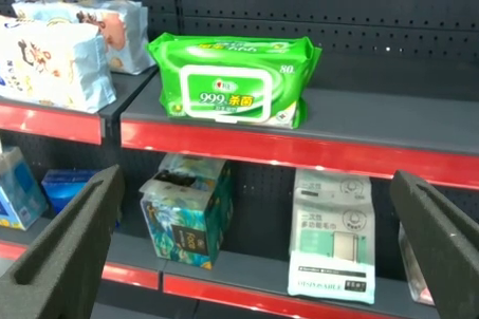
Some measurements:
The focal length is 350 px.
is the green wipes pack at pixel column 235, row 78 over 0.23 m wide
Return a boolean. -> false
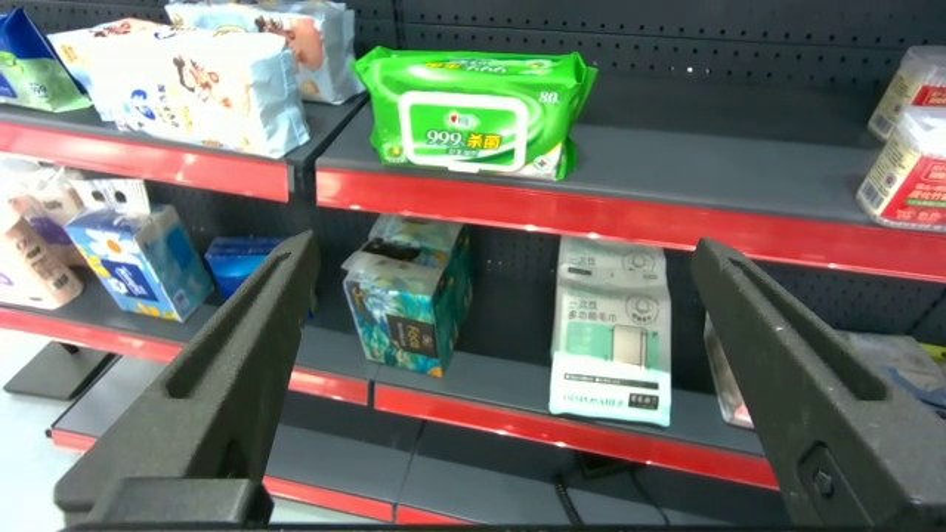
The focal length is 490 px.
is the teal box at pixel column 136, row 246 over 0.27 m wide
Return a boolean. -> false
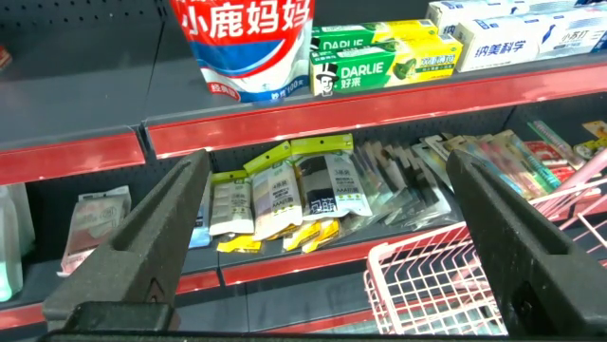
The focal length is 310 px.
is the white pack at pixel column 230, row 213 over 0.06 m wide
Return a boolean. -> true
